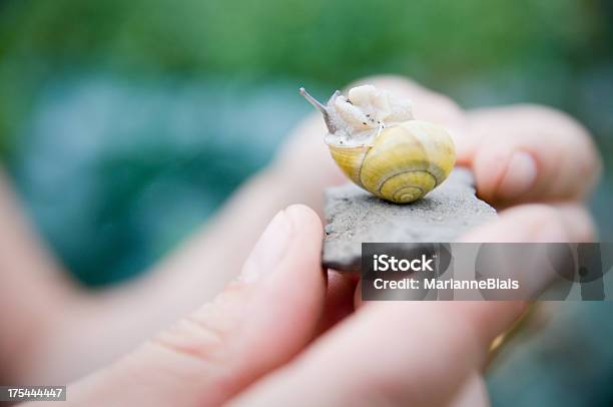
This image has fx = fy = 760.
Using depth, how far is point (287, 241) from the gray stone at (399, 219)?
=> around 21 mm
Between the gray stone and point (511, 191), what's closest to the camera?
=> the gray stone
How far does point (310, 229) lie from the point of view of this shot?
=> around 130 mm
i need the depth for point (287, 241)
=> around 128 mm
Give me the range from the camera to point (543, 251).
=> around 128 mm
